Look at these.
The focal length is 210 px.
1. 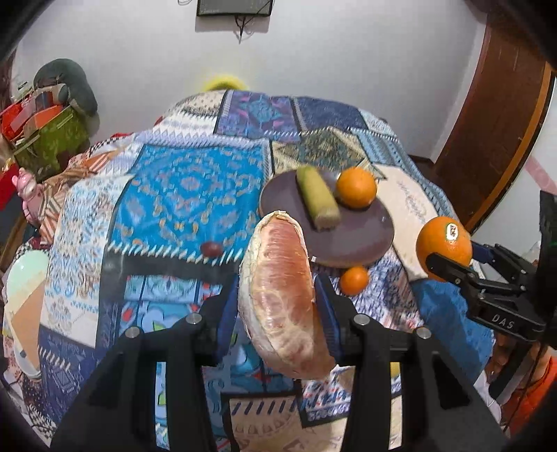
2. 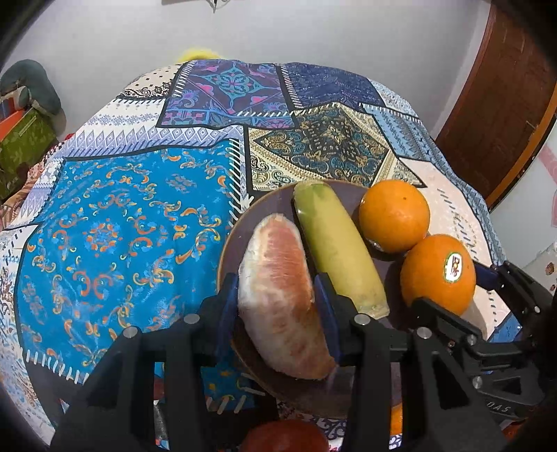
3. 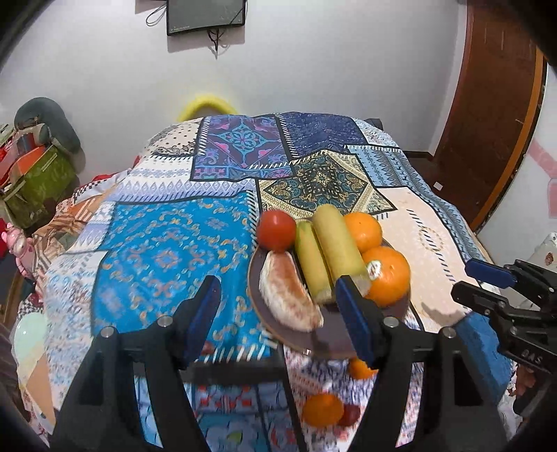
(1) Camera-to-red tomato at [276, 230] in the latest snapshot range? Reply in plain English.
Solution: The image puts the red tomato at [276, 230] in the latest snapshot at a depth of 9.3 inches.
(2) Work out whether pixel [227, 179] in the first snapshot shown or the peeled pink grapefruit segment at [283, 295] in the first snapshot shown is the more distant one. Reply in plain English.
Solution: Between pixel [227, 179] in the first snapshot shown and the peeled pink grapefruit segment at [283, 295] in the first snapshot shown, the greater distance from the camera belongs to pixel [227, 179] in the first snapshot shown.
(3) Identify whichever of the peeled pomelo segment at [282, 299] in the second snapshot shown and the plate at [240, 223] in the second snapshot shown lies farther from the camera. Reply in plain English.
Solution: As for the peeled pomelo segment at [282, 299] in the second snapshot shown and the plate at [240, 223] in the second snapshot shown, the farther away is the plate.
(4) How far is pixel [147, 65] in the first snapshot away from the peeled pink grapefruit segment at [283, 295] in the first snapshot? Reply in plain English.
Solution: Between pixel [147, 65] in the first snapshot and the peeled pink grapefruit segment at [283, 295] in the first snapshot, the distance is 56.1 inches.
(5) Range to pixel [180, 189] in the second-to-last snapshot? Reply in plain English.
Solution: Looking through the camera, pixel [180, 189] in the second-to-last snapshot is about 7.2 inches away.
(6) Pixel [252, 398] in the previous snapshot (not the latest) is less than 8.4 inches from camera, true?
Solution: Yes.
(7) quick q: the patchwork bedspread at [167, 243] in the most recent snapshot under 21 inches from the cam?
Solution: Yes.
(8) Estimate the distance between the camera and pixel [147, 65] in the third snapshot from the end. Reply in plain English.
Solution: The range from the camera to pixel [147, 65] in the third snapshot from the end is 31.7 inches.
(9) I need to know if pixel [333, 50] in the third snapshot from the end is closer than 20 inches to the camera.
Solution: No.
